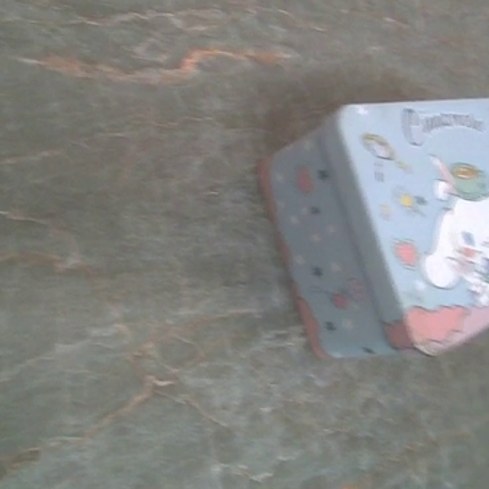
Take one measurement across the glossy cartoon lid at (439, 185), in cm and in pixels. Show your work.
True size ≈ 12.0 cm
Edge pixels: (408, 103), (487, 309)
Apparent size = sqrt((487 - 408)^2 + (309 - 103)^2) = 221 px
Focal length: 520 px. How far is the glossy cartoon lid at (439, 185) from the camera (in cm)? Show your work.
Distance = focal length * true size / apparent size = 520 * 12.0 / 221 = 28.2 cm
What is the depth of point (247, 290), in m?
0.29
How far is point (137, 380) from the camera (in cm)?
23.9
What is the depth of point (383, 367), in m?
0.33
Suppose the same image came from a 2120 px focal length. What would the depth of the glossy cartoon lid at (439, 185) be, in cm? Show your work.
Distance = focal length * true size / apparent size = 2120 * 12.0 / 221 = 115.1 cm
